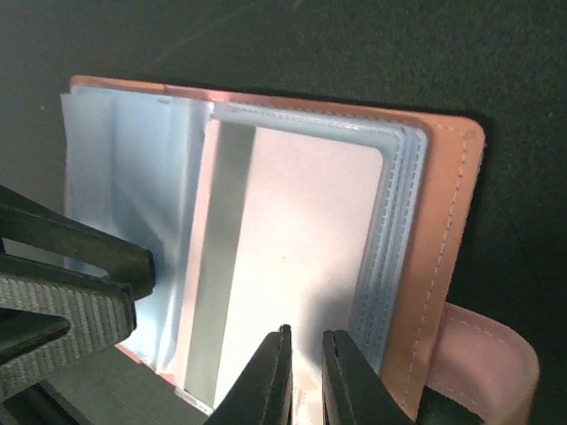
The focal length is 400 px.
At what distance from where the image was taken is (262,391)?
64 mm

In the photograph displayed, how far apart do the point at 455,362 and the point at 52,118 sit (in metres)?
0.196

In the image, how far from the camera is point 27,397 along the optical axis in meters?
0.237

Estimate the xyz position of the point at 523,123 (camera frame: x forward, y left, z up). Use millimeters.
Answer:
(81, -50, 19)

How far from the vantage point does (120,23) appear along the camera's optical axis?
6.19 inches

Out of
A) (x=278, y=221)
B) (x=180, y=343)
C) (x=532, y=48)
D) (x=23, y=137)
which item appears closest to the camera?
(x=532, y=48)

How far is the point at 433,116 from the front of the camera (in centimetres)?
8.9

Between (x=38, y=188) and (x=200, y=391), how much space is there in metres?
0.140

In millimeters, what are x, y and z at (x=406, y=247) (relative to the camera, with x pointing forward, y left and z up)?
(88, -27, -8)

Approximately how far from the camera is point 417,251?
0.288 ft

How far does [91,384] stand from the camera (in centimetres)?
18.5

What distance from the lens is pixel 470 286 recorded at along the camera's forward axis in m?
0.089

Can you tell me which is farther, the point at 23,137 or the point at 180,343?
the point at 23,137

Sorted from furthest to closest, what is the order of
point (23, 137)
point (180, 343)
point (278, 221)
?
point (23, 137), point (180, 343), point (278, 221)

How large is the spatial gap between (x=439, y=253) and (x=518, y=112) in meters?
0.034

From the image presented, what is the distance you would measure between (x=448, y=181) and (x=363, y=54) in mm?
39

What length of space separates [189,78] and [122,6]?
0.162 feet

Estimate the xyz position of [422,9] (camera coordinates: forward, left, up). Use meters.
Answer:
(0.092, -0.032, 0.047)

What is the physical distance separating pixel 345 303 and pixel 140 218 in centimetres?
8.2

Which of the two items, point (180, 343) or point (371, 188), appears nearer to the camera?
point (371, 188)

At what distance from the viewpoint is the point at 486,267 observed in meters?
0.087

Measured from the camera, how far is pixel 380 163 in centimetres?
9.1

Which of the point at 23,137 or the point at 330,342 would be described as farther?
the point at 23,137
